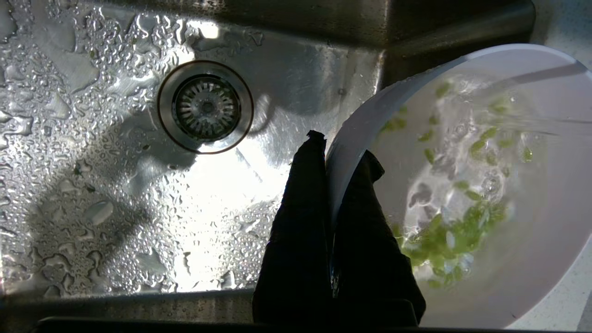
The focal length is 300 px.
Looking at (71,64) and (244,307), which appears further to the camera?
(244,307)

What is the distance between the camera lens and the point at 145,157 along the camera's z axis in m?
0.39

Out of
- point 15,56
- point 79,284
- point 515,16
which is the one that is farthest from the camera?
point 79,284

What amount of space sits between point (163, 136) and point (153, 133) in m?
0.01

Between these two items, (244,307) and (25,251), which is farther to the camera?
(244,307)

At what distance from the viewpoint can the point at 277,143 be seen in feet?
1.42

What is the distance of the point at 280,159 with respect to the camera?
17.33 inches

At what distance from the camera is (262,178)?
1.433ft

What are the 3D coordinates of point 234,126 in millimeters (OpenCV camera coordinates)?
(-88, -63, 411)

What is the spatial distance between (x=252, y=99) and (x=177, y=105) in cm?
9.6

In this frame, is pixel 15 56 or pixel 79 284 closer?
pixel 15 56

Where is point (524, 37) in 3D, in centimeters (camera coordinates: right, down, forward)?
(18.9, -11.4, 25.1)

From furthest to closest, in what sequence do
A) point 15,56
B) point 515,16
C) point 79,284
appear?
point 79,284 > point 15,56 > point 515,16

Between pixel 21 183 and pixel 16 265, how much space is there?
10.7cm

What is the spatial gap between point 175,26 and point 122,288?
35.8 cm

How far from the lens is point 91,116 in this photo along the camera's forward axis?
1.167 feet

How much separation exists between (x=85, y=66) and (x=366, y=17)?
332 mm

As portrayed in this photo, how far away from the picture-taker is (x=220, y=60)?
1.256 ft

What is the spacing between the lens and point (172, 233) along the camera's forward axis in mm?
419

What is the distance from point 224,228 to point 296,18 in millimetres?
303

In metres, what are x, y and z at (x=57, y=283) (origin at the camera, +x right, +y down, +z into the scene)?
(-0.318, 0.146, 0.390)

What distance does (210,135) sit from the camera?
406 millimetres

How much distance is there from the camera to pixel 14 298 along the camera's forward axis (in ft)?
1.24
